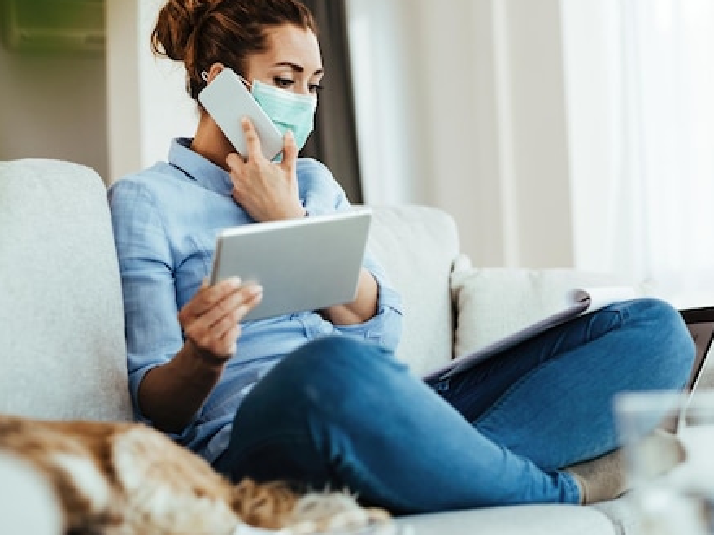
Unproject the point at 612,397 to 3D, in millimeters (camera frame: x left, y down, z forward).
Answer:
(-349, 178, 1595)

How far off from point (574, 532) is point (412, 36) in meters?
3.23

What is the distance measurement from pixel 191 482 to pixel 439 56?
10.7ft

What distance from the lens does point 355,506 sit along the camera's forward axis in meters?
1.17

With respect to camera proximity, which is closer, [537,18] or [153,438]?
[153,438]

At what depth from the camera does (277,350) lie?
1723 millimetres

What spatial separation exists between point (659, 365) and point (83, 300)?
2.59 feet

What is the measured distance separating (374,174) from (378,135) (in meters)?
0.15

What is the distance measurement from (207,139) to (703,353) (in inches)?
34.3

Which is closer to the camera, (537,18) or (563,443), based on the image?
(563,443)

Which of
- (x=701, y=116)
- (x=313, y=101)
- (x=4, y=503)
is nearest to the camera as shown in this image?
(x=4, y=503)

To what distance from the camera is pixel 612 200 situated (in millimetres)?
3776

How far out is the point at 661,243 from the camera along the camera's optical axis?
3624mm

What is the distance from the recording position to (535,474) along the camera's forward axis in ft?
4.82

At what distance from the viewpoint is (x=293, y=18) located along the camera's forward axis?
1968 millimetres

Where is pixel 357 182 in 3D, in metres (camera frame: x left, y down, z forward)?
(0.00, -0.32, 4.39)

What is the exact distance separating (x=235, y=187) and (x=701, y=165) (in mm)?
2091

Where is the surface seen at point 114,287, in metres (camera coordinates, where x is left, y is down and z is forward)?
(0.33, 0.03, 1.61)

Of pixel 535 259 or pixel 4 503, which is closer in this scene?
pixel 4 503

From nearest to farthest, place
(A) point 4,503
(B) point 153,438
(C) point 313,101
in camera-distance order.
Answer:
(A) point 4,503
(B) point 153,438
(C) point 313,101

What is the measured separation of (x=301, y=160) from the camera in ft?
6.87

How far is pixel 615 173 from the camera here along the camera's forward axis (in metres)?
3.77

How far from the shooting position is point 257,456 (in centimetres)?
134
